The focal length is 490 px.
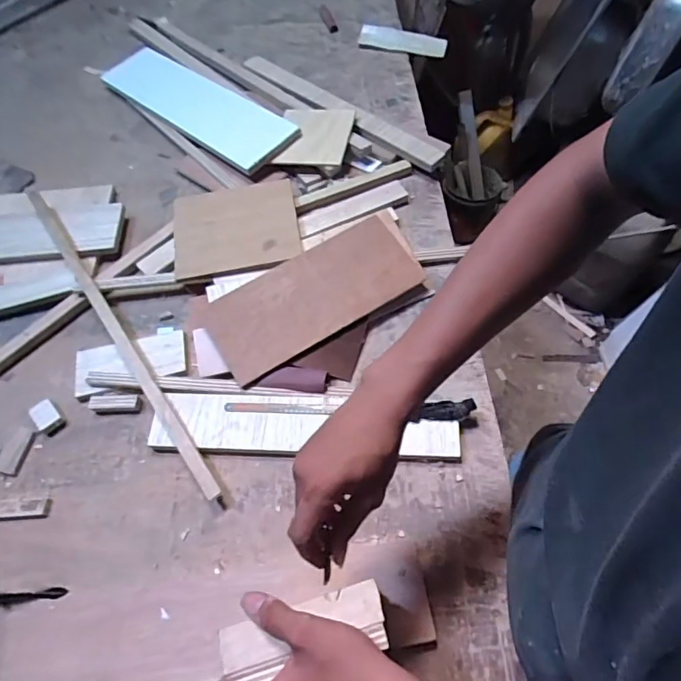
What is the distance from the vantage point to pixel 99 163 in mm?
1070

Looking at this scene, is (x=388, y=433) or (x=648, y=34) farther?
(x=648, y=34)

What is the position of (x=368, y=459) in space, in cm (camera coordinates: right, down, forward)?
(2.2, 9.3, 38.2)

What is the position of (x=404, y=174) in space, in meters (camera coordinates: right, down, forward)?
(0.115, -0.300, 0.888)

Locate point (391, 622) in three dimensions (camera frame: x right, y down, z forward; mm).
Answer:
(54, 297, 518)

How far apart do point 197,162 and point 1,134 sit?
0.555m

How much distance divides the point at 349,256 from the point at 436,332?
373mm

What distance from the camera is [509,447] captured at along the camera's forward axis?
1.436 m

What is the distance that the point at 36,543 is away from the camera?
0.609m

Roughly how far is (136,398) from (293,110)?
0.636m

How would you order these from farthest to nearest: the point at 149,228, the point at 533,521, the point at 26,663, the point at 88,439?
1. the point at 149,228
2. the point at 88,439
3. the point at 26,663
4. the point at 533,521

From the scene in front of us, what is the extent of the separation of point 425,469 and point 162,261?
21.02 inches

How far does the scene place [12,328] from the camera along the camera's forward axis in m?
0.772

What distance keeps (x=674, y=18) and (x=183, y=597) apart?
4.949 ft

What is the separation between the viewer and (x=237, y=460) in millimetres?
641

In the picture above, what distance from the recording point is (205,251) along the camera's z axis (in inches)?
30.65

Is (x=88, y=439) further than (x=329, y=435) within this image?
Yes

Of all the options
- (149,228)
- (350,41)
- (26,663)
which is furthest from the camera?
(350,41)

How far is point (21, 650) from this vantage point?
540 mm

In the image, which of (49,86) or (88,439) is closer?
(88,439)

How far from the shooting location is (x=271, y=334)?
2.283 ft

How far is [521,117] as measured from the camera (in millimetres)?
1662

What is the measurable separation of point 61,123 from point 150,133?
0.948 feet
